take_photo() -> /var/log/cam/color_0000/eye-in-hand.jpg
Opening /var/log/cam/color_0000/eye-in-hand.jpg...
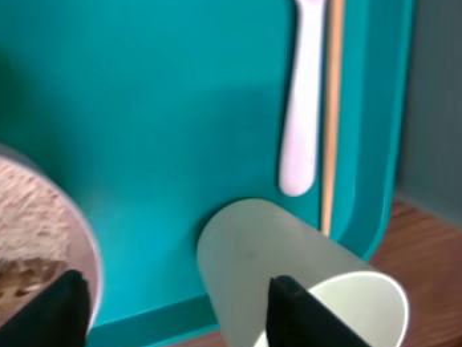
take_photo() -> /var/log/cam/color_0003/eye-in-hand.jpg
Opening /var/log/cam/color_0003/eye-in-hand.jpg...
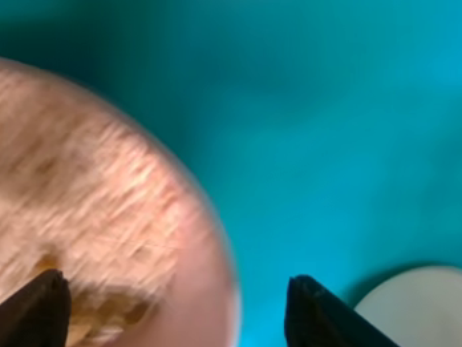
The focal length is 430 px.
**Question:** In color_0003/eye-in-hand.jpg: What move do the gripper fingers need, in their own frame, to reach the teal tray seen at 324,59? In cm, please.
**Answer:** 4.4 cm right, 3.8 cm up, 5.4 cm forward

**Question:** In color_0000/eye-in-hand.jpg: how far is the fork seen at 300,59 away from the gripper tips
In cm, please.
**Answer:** around 15.0 cm

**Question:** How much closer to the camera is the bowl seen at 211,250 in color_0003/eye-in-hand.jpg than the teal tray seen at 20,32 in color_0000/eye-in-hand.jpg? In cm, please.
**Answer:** 5.1 cm

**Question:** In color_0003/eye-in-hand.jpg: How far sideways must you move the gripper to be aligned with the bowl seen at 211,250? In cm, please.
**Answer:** 1.0 cm right

